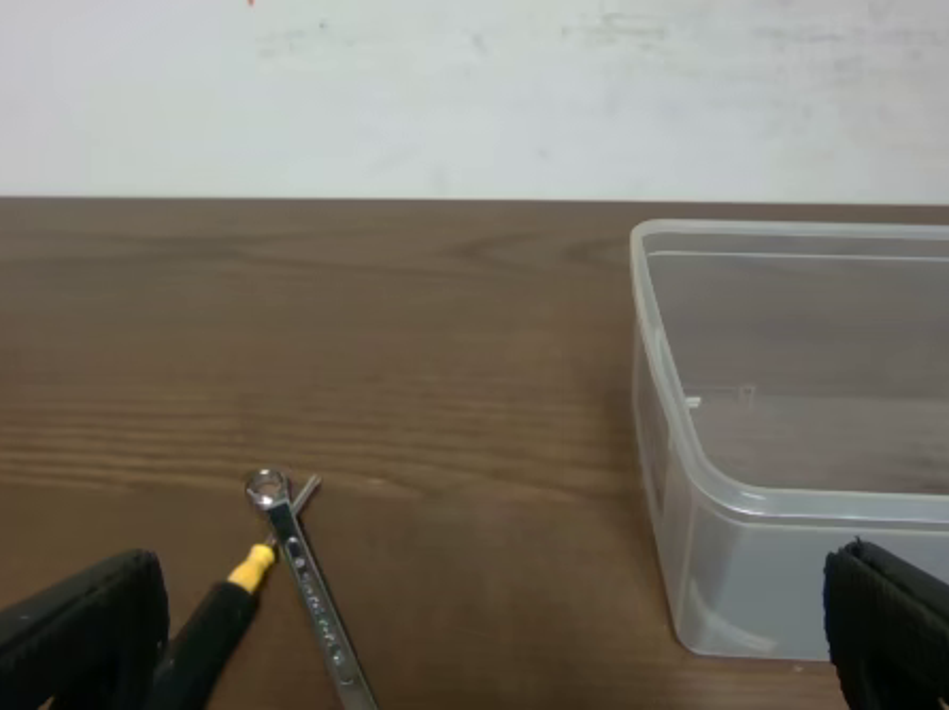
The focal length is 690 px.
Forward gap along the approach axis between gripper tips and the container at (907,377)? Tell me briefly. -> 25.6 centimetres along the approach axis.
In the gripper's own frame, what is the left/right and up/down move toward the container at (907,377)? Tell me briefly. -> Move 22.3 centimetres right and 11.7 centimetres down.
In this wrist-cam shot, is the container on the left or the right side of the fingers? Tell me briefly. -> The answer is right.
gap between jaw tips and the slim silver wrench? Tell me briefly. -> 26.8 centimetres from the fingertips.
